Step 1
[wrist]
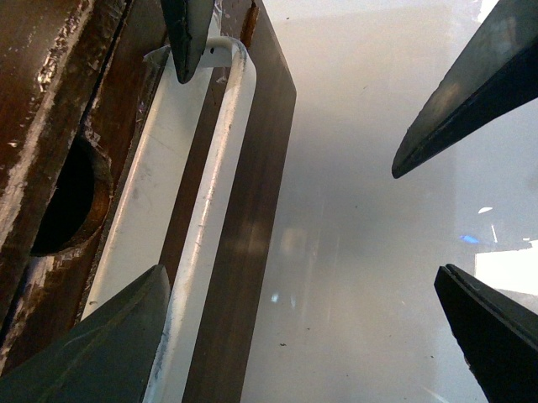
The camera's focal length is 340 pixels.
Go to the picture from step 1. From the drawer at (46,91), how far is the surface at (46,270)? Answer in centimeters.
Roughly 5.3 cm in a straight line.
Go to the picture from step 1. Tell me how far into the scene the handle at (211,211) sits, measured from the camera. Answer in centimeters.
Roughly 11.9 cm.
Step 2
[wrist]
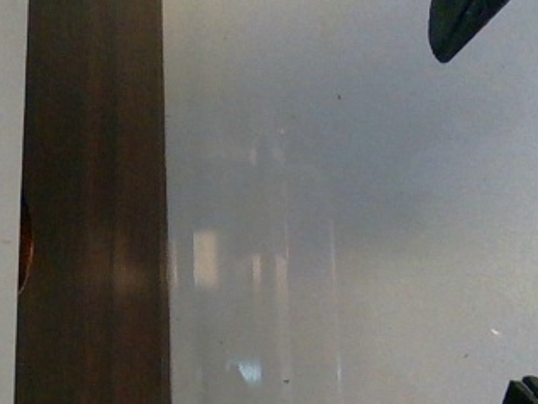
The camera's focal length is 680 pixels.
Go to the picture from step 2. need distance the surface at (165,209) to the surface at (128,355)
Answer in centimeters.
roughly 7.2 cm
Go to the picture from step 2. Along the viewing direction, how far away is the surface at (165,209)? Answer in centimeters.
It's 25.8 cm away.
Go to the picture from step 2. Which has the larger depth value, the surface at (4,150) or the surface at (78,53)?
It's the surface at (78,53).
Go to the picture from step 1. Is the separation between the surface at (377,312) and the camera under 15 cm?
no
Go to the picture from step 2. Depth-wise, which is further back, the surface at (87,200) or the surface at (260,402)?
Looks like the surface at (260,402).
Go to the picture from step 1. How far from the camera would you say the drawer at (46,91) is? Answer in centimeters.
Around 9.8 cm.
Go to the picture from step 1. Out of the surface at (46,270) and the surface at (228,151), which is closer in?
It's the surface at (46,270).
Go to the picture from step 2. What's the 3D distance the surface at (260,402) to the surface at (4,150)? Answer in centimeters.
My estimate is 17.0 cm.
